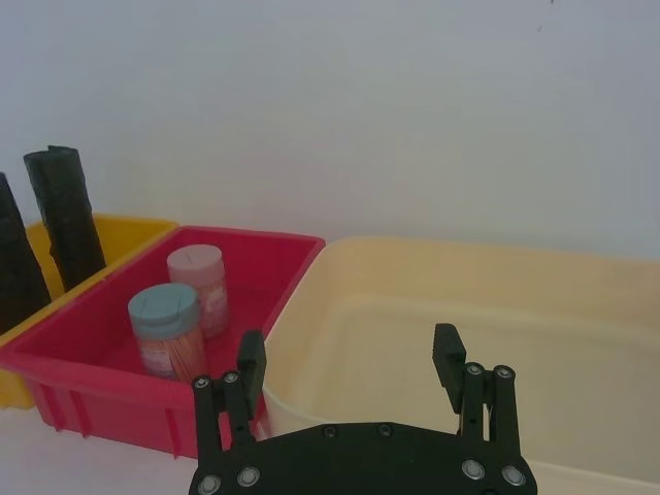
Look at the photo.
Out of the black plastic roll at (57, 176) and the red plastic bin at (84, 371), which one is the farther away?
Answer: The black plastic roll is the farther one.
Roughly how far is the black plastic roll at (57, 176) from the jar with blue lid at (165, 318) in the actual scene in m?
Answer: roughly 0.225 metres
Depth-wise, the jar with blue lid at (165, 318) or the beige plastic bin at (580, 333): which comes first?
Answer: Closer: the jar with blue lid
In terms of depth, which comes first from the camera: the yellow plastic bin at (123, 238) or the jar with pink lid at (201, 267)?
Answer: The jar with pink lid, it seems.
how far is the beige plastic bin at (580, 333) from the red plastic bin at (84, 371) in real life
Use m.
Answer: It comes to 0.439 metres.
